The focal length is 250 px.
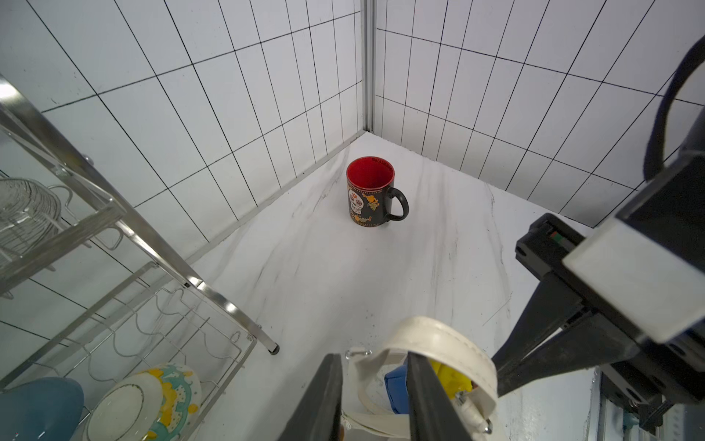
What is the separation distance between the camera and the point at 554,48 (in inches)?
18.64

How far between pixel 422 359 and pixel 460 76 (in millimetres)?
668

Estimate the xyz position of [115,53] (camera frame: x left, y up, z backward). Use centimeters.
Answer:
(32.7, 20.6, -32.5)

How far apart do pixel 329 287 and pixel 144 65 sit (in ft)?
1.392

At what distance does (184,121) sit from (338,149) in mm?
399

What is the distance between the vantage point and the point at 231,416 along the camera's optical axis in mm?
347

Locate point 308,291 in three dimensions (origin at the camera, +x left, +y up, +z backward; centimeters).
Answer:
(10.4, -12.3, -46.2)

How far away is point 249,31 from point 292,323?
0.493 m

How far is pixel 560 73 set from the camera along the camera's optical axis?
49.0 centimetres

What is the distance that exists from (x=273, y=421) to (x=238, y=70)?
545 millimetres

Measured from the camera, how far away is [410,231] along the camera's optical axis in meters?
0.554

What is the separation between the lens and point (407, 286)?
473mm

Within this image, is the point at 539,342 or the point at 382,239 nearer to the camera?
the point at 539,342

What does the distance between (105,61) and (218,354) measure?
1.346 feet

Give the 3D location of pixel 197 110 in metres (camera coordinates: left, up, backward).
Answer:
(0.290, 0.181, -0.429)

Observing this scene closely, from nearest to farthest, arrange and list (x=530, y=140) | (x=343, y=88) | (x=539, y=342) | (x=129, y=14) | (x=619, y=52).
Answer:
(x=539, y=342), (x=129, y=14), (x=619, y=52), (x=530, y=140), (x=343, y=88)

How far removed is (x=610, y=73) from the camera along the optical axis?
1.472 ft

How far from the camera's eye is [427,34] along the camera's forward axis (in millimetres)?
590

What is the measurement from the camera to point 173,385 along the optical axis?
30.2 cm

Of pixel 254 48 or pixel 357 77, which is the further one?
pixel 357 77

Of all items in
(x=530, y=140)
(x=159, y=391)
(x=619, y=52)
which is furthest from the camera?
(x=530, y=140)

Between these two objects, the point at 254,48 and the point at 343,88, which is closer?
the point at 254,48

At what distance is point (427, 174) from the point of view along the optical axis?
26.48 inches
